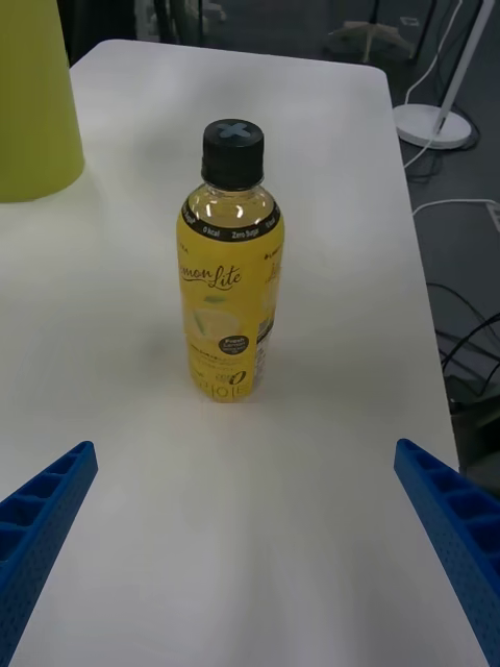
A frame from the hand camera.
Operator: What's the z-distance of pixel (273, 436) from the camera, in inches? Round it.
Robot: The camera sees pixel (273, 436) at a depth of 12 in.
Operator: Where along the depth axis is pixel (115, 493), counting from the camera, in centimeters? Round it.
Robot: In this image, the depth of pixel (115, 493) is roughly 28 cm.
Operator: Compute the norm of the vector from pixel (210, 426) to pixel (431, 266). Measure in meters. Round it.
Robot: The direct distance between pixel (210, 426) and pixel (431, 266) works out to 1.51 m.
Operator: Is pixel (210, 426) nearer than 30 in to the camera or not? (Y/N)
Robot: Y.
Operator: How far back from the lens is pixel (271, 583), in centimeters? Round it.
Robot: In this image, the depth of pixel (271, 583) is roughly 25 cm.
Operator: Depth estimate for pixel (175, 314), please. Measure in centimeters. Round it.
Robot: From the lens, pixel (175, 314) is about 39 cm away.
